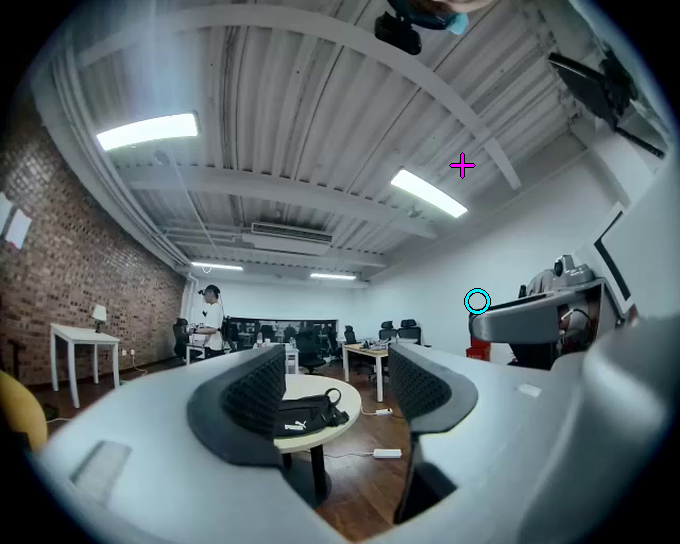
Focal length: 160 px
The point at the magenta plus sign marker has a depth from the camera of 1.61 metres.
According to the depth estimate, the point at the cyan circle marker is 2.16 metres from the camera.
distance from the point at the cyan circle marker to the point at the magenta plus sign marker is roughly 2.11 metres
